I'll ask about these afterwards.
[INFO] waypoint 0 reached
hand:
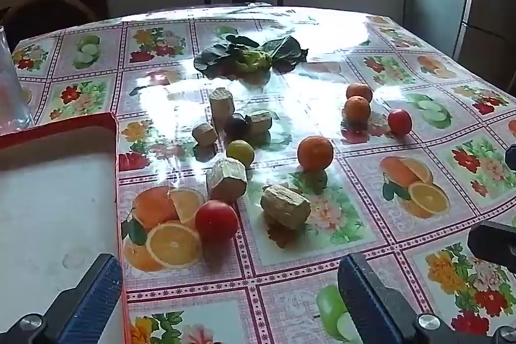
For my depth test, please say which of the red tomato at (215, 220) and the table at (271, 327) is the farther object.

The red tomato.

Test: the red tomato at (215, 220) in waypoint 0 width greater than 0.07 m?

No.

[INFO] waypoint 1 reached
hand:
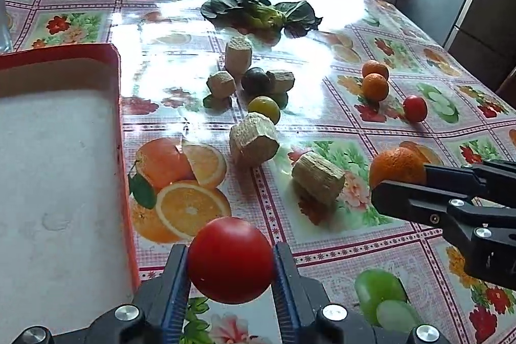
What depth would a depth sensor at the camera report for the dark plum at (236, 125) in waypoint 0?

0.332 m.

